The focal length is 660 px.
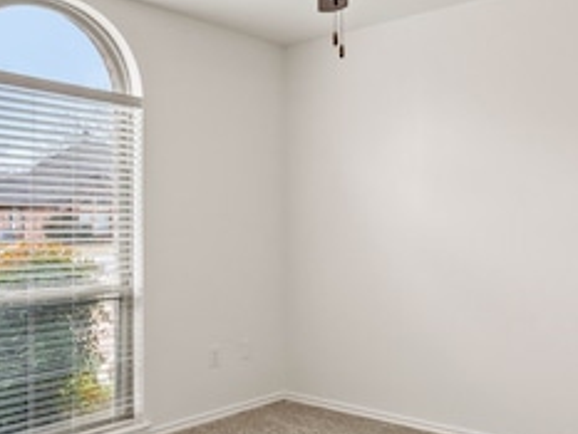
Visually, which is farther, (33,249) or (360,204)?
(360,204)

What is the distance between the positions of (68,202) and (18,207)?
0.25 m

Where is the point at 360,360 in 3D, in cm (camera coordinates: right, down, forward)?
(48, 91, 409)

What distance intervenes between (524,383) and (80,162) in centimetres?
259

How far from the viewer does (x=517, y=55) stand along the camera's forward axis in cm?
332

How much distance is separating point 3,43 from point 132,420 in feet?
6.69

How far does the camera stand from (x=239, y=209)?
428 centimetres

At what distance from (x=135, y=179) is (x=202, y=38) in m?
0.96

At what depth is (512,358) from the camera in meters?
3.33

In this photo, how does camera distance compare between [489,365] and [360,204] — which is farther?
[360,204]

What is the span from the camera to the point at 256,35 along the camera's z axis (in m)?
4.33

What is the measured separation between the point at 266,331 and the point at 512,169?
1.97 m

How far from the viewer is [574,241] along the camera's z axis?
10.1 feet

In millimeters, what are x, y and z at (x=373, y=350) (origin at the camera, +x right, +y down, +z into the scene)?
(548, 829, 4010)

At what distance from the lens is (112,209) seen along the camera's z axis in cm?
377

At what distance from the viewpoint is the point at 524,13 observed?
3278 mm

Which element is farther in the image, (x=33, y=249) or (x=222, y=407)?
(x=222, y=407)

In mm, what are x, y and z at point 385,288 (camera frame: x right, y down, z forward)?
(615, 439, 3940)

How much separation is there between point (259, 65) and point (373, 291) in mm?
1654

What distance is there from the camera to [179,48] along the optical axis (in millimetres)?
3973

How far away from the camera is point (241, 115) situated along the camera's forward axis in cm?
429
